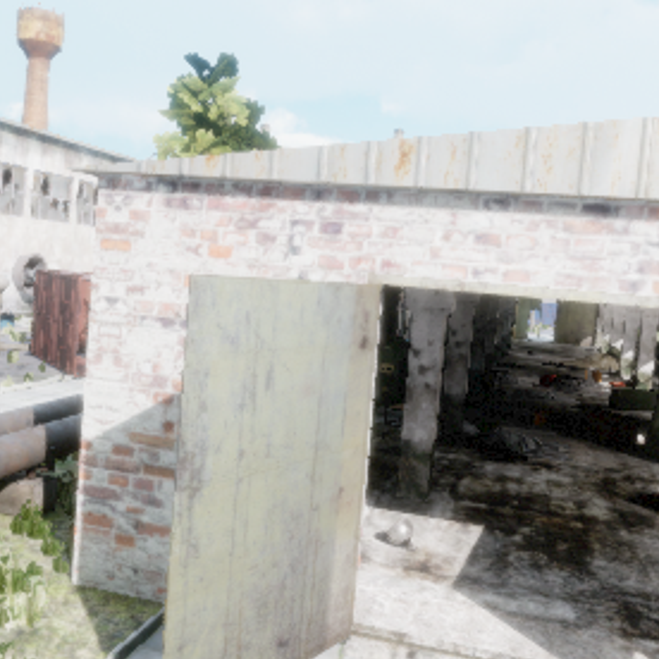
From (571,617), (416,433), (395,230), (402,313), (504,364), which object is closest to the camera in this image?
(395,230)

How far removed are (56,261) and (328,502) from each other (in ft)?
127

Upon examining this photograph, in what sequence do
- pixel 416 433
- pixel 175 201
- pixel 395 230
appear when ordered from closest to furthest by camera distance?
pixel 395 230, pixel 175 201, pixel 416 433

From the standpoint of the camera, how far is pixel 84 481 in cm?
934

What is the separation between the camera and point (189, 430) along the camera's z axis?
20.0ft

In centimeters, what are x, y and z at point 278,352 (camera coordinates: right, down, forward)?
(-46, 19, 689)

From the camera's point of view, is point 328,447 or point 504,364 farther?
point 504,364

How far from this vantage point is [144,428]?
29.8 feet

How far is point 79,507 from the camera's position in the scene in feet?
30.8

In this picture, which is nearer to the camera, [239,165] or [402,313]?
[239,165]

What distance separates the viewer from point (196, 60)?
860 inches

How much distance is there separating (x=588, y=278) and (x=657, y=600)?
16.7 ft

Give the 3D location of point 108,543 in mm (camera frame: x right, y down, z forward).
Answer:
(-2663, 2561, 9300)

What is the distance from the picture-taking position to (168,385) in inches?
353

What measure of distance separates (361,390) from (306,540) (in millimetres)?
1625

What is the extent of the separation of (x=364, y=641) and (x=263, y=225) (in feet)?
15.4

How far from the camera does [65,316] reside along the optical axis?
24.7m

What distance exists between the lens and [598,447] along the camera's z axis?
19.6 m

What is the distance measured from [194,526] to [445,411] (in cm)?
1354

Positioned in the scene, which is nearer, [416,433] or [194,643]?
[194,643]

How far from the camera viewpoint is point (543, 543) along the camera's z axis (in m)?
12.0

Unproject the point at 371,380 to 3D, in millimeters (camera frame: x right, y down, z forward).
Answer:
(449, 539, 8245)

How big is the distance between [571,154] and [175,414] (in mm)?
5201
